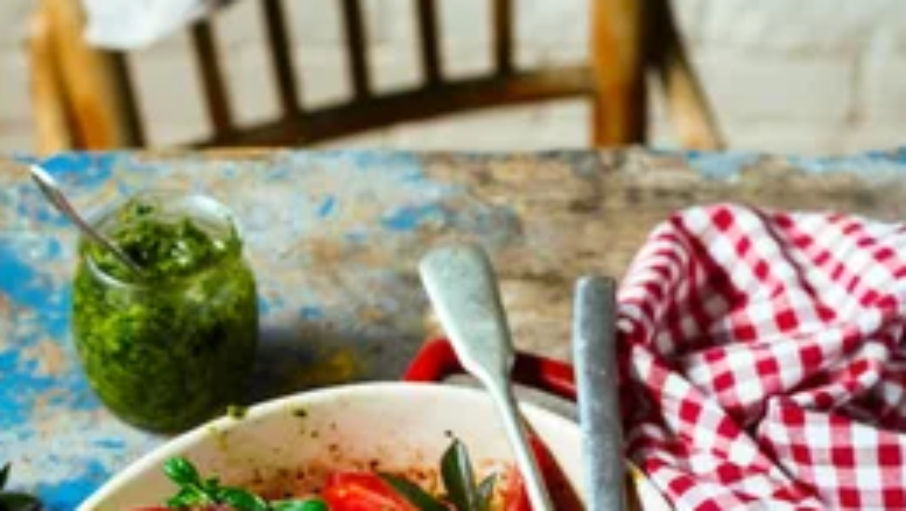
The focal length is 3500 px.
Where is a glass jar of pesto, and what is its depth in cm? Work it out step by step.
Position in the image: (166, 313)
Endpoints: (166, 197), (166, 432)
Size in pixels = 432 - 197 = 235 px
Actual size: about 8.9 cm
Distance from the camera = focal length * actual size / size in pixels = 3500 * 8.9 / 235 = 132.6 cm
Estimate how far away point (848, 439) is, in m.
1.29
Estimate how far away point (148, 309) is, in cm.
130.5
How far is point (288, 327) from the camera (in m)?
1.41
